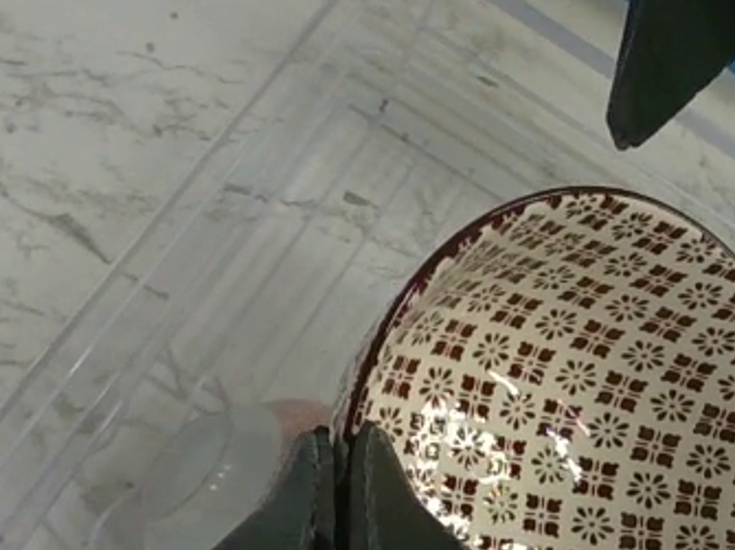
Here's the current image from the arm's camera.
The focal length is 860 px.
I'm wondering how far the surface at column 222, row 147 is from the surface at column 5, row 5. Reply in plain English.
Around 14 cm, point to point.
How far away does the surface at column 525, row 141 sit from the point where this was shot? Reply in plain English.
That's 53 cm.
How far into the scene is the surface at column 5, row 5, counting from the camera? Reply in plain English.
About 48 cm from the camera.
depth of the surface at column 624, row 465
Reply in plain English.
20 cm, roughly.
distance from camera to the surface at column 674, row 110? Reply in plain English.
The surface at column 674, row 110 sits about 27 cm away.
Where along the depth axis is the surface at column 222, row 147, counting from the camera? Reply in plain English.
47 cm, roughly.
